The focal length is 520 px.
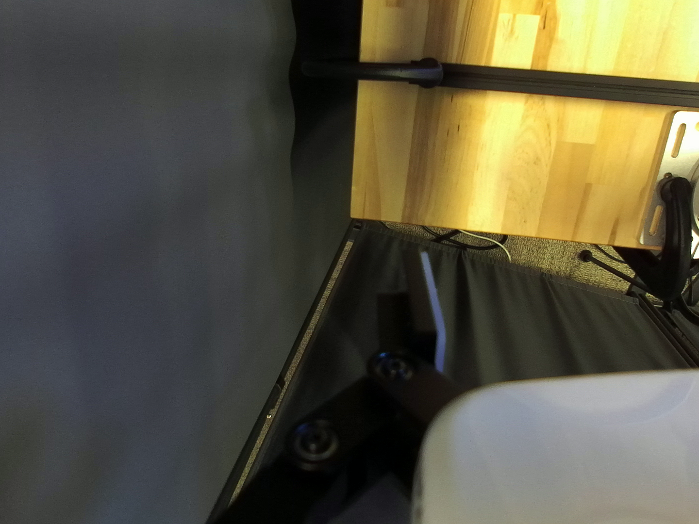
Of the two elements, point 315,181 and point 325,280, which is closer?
point 315,181

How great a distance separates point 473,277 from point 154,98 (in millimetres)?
871

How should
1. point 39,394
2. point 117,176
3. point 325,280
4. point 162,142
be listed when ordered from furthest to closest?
point 325,280
point 162,142
point 117,176
point 39,394

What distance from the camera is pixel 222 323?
0.53 meters

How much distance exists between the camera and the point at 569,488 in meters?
0.06

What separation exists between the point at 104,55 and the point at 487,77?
1.024 ft

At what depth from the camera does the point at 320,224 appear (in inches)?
32.58

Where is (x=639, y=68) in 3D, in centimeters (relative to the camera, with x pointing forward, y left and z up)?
(44.7, -25.3, 16.9)

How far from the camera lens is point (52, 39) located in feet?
0.91

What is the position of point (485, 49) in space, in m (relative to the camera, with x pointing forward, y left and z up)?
(0.460, -0.121, 0.190)

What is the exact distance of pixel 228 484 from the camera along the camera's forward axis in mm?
595

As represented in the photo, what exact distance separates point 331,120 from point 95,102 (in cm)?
48.8

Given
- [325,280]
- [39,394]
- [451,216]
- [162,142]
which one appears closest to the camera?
[39,394]

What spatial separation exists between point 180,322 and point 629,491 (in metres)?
0.42

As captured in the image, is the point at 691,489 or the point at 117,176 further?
the point at 117,176

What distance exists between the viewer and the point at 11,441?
28.7 centimetres

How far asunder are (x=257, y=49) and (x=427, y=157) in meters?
0.20

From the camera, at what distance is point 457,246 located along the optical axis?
4.017 ft

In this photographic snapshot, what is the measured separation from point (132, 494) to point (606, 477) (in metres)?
0.43

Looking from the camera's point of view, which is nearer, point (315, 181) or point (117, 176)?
point (117, 176)

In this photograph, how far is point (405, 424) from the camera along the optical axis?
0.10 metres

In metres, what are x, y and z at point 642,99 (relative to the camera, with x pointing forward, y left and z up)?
(0.450, -0.258, 0.143)

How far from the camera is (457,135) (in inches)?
19.33
